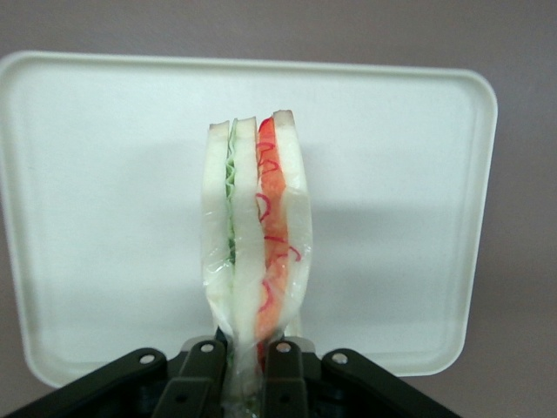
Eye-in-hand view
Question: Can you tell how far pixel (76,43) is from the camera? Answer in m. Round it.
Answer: 0.25 m

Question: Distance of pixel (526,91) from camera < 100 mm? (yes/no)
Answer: no

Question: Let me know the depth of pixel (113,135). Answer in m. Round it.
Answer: 0.26 m

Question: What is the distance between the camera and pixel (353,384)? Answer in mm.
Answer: 98 mm

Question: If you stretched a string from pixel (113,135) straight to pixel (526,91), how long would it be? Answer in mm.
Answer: 340 mm

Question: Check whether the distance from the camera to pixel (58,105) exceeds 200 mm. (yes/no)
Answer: yes

